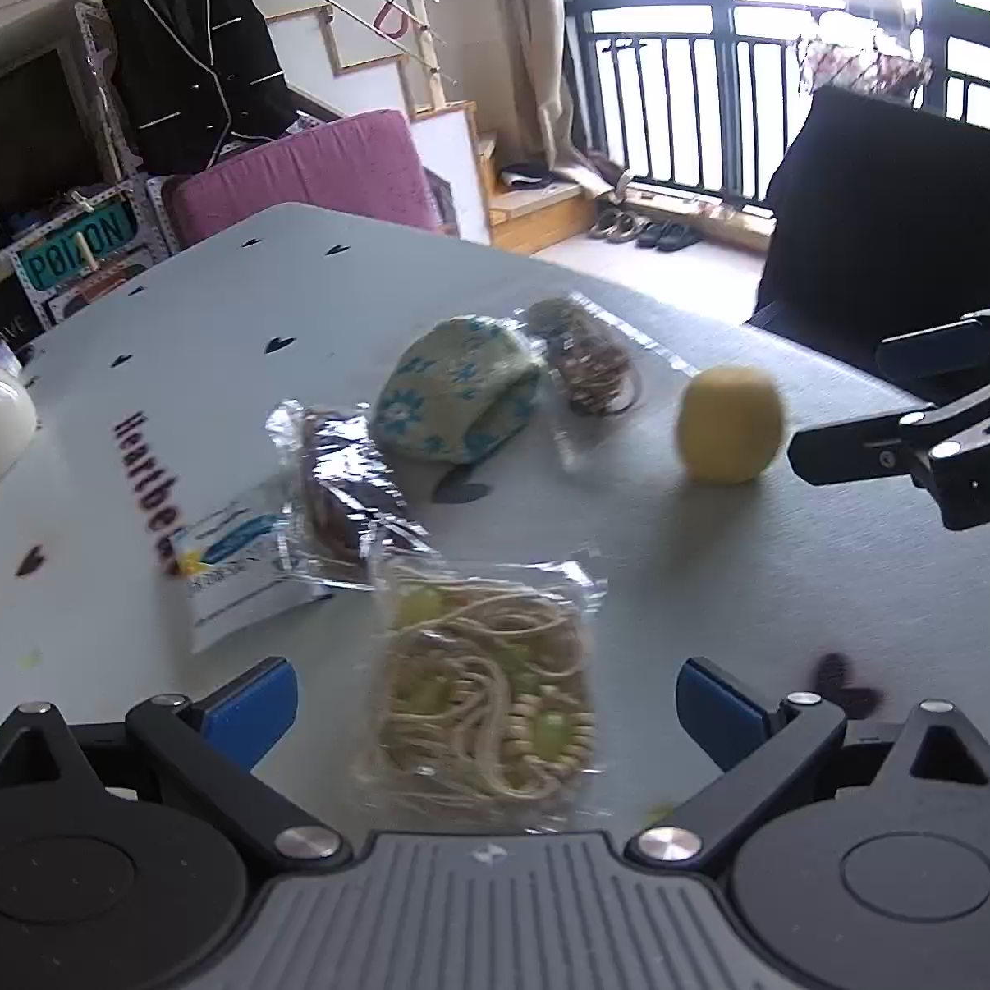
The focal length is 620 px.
In pixel coordinates, is x of the white printed packet seen at (239, 570) minus x of the blue-flowered fabric pouch positive or negative?
A: negative
B: positive
A
Trimming a strip off just one side edge, which side, left or right, would you crop to cut out the blue-flowered fabric pouch but keep the white printed packet seen at (239, 570)?
A: right
B: left
A
